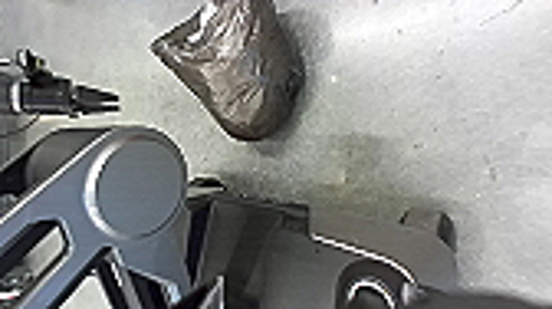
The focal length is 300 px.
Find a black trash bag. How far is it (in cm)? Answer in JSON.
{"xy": [228, 54], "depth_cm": 60.4}
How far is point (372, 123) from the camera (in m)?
0.63
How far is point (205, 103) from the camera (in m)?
0.69
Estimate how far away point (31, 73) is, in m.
0.54
